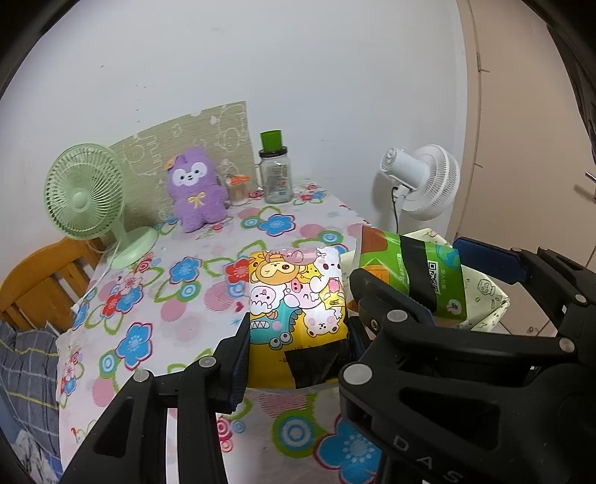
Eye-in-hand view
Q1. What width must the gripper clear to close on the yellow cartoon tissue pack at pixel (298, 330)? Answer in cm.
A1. 4.5 centimeters

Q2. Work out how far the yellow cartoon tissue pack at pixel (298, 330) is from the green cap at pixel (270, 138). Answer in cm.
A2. 51.1 centimeters

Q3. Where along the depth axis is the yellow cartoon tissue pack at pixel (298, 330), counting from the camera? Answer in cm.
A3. 10.2 centimeters

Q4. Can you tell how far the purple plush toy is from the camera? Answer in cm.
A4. 50.3 centimeters

